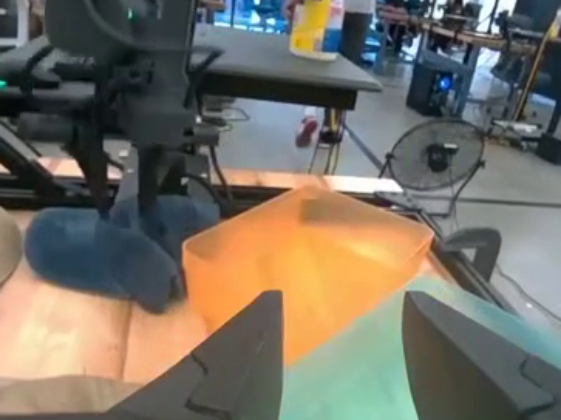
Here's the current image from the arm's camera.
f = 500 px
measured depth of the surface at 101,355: 0.44 metres
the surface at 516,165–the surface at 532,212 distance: 0.92 metres
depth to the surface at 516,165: 3.89 metres
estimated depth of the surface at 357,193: 0.81 metres
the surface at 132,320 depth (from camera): 0.48 metres
